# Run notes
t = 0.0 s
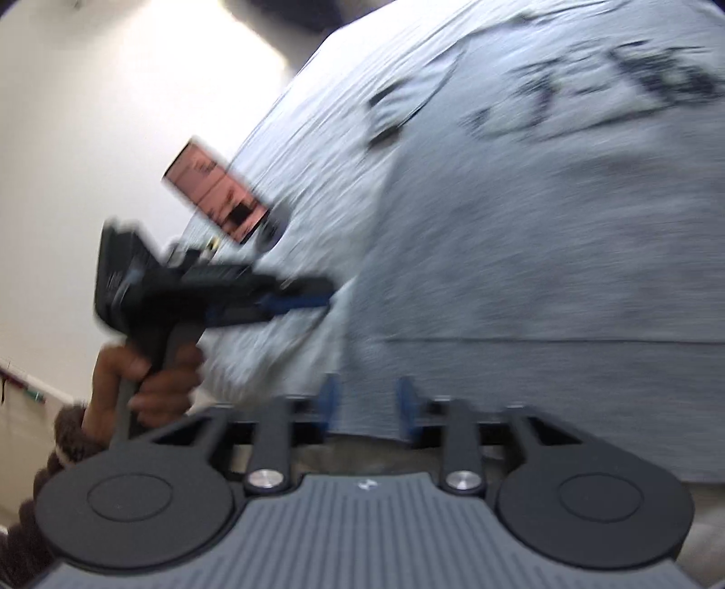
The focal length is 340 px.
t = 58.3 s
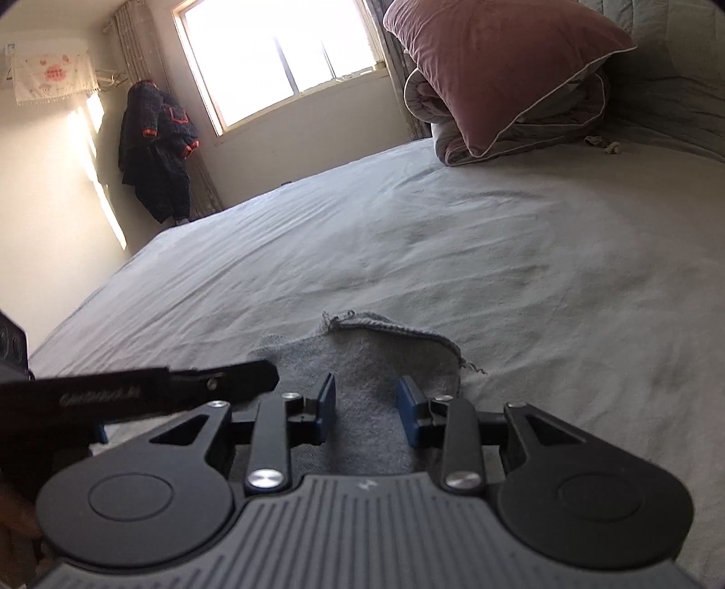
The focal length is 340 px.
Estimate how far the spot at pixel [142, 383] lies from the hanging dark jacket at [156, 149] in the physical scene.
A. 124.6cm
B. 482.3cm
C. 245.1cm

C

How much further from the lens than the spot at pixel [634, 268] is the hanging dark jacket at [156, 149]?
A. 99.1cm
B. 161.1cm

B

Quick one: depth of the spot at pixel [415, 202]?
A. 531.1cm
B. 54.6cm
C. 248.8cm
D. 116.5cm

B

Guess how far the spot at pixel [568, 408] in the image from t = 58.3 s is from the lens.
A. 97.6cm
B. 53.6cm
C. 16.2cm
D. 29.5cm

C

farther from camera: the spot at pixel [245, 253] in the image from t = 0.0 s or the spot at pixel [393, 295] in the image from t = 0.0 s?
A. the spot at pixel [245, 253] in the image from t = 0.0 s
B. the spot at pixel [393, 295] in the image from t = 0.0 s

A

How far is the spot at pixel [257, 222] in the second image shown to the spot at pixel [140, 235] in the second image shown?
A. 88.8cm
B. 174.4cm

B

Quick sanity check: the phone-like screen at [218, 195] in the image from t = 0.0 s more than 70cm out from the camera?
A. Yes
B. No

B

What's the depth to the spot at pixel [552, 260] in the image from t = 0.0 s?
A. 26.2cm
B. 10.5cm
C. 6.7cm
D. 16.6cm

D

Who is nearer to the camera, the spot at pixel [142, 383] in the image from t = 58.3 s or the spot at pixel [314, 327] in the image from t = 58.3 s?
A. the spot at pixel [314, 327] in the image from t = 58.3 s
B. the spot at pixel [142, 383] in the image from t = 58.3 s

B

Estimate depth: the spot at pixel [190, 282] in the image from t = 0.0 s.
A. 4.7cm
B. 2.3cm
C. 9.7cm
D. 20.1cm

D

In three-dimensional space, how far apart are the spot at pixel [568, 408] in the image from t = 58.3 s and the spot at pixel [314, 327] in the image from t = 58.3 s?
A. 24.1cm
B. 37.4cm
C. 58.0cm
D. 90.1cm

A

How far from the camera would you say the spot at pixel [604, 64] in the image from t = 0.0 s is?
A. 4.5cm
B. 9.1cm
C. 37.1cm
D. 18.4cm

D

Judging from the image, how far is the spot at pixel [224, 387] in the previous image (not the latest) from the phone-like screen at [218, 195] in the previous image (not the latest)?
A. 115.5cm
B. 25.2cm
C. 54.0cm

B

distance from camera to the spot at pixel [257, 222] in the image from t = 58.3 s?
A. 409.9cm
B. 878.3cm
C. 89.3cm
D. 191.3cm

C

